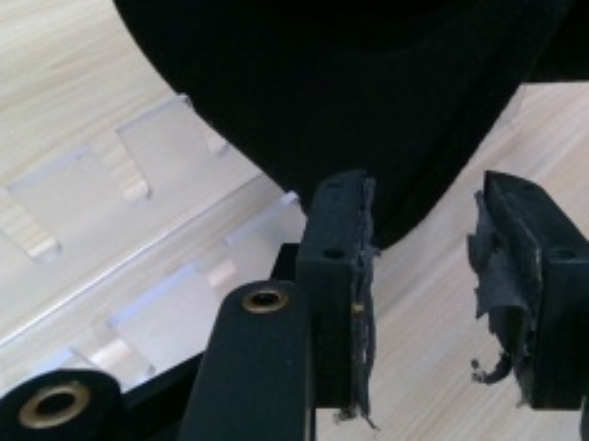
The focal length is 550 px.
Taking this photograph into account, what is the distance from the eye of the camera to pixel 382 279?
23.8 centimetres

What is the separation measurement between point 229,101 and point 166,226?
77 mm

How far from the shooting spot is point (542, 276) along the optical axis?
0.072m

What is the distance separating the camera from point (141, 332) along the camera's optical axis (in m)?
0.170

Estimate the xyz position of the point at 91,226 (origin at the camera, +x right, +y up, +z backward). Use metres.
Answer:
(-0.076, -0.002, -0.223)

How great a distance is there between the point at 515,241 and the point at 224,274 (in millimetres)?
111

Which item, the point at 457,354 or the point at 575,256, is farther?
the point at 457,354

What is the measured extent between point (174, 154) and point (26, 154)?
11.2 cm

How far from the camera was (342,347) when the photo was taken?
7.9cm

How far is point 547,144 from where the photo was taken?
0.908 ft

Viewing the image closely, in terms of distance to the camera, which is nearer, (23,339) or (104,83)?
(23,339)

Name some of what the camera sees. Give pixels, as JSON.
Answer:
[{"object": "clear plastic rack", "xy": [38, 254]}]

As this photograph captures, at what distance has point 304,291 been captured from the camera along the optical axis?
0.077 meters

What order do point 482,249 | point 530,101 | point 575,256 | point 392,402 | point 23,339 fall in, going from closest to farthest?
point 575,256 < point 482,249 < point 392,402 < point 23,339 < point 530,101

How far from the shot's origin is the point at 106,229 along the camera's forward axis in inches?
9.06

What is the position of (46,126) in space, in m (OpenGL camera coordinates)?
(-0.130, 0.050, -0.309)

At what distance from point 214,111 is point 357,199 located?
0.125 meters

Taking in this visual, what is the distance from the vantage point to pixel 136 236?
0.244 metres
